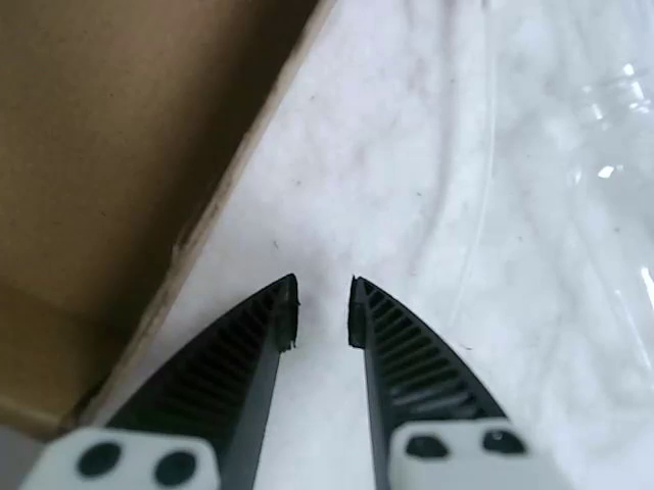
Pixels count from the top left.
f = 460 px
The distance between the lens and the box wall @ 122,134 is 5.6 in.
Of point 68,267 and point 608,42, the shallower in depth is point 68,267.
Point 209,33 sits 5.8 in from the camera.
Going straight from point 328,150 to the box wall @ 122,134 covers 2.6 in.
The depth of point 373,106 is 6.3 in.
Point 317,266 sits 6.1 in from the camera.
